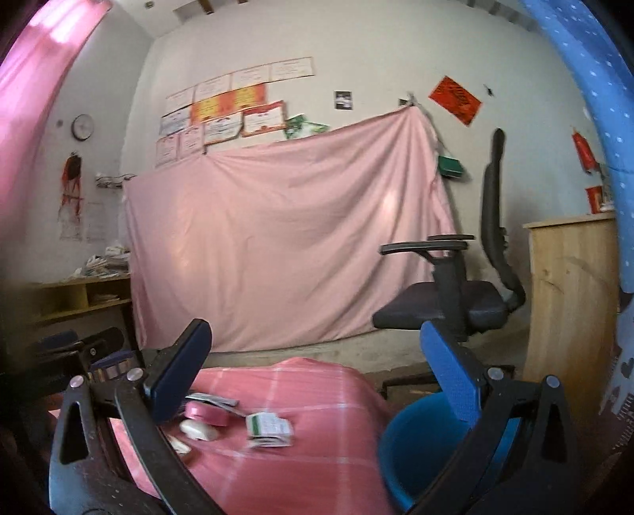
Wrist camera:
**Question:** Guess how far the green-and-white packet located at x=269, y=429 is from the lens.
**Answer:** 0.22 m.

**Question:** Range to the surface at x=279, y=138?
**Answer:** 1.24 m.

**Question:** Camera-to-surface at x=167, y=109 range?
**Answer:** 1.31 m.

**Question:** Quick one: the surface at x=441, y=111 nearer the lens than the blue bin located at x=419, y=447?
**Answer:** No.

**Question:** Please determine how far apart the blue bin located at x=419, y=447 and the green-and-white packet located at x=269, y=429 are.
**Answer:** 0.23 m.

